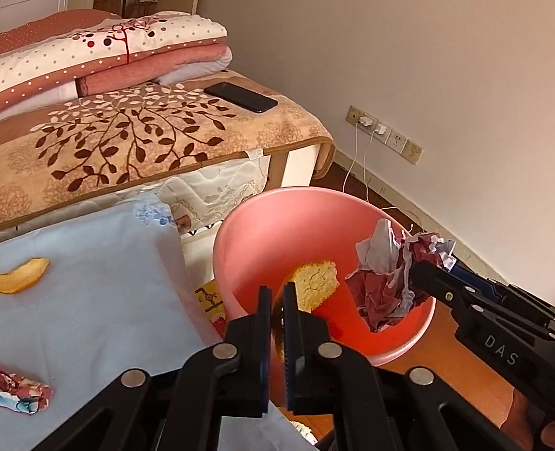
the surface at column 160, row 230 compared to the surface at column 508, row 350, nearer: surface at column 508, row 350
the surface at column 113, row 252 distance to camera (millimetres): 262
the surface at column 475, row 244 depth (millimetres): 1092
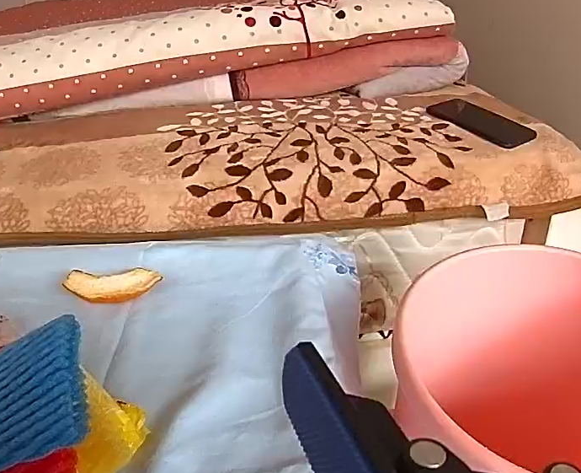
the surface at column 489, row 409 compared to the surface at column 30, row 448, nearer: surface at column 30, row 448
the surface at column 162, row 332 distance to camera (millimetres): 331
the surface at column 2, row 7 depth (millimetres): 2252
